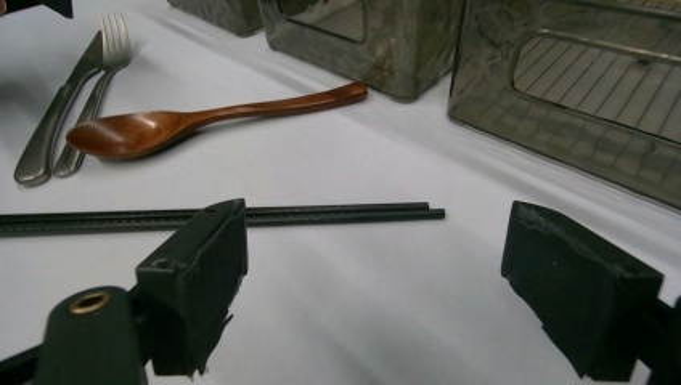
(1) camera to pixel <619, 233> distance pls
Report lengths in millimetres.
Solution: Pixel <619, 233> sits about 146 millimetres away.
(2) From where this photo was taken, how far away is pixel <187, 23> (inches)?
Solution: I'd say 14.0 inches.
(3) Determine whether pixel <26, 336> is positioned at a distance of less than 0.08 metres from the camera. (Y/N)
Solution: N
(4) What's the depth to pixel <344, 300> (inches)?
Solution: Pixel <344, 300> sits about 5.5 inches away.
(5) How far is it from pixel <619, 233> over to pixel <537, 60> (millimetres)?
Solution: approx 152 millimetres
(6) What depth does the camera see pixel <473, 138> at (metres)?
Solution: The camera is 0.195 metres from pixel <473, 138>.
